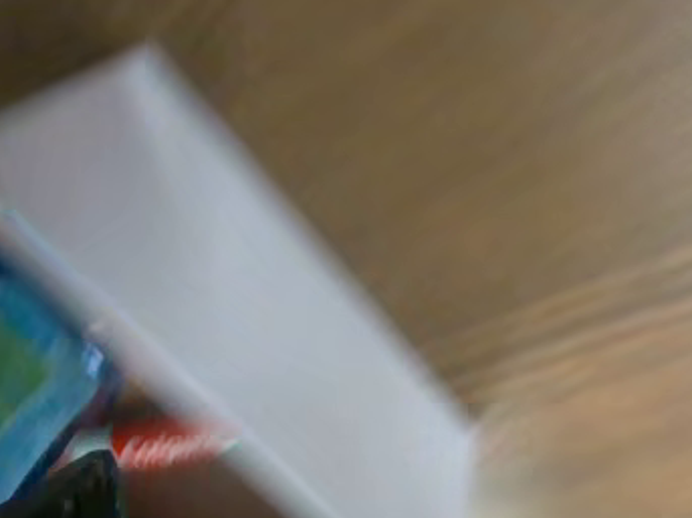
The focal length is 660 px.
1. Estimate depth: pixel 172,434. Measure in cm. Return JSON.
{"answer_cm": 28.1}
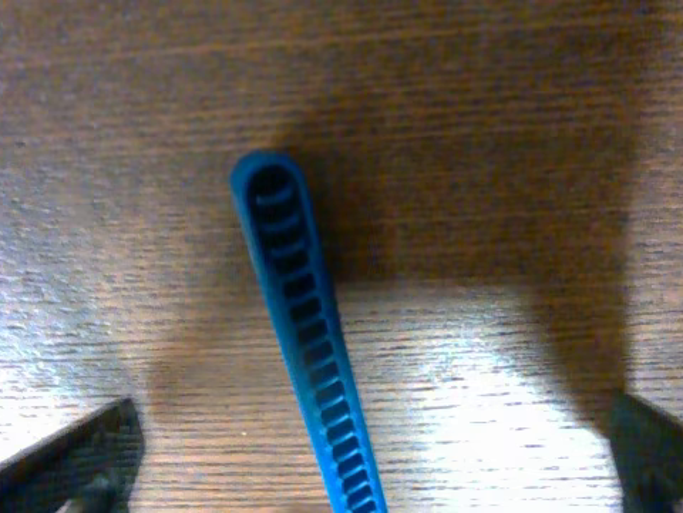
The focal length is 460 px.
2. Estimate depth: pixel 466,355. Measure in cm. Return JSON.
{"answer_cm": 8.9}
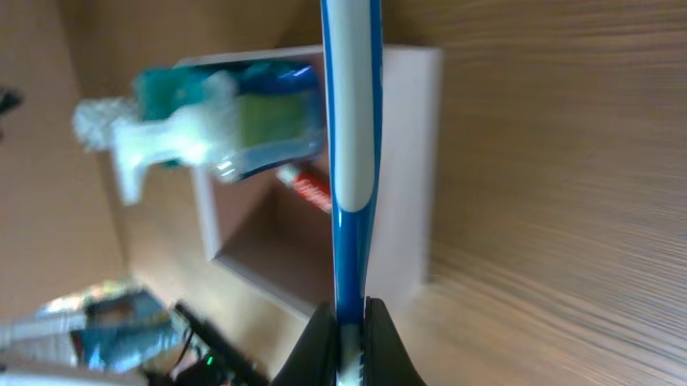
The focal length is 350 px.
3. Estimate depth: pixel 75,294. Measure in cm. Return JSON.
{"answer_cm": 94.2}
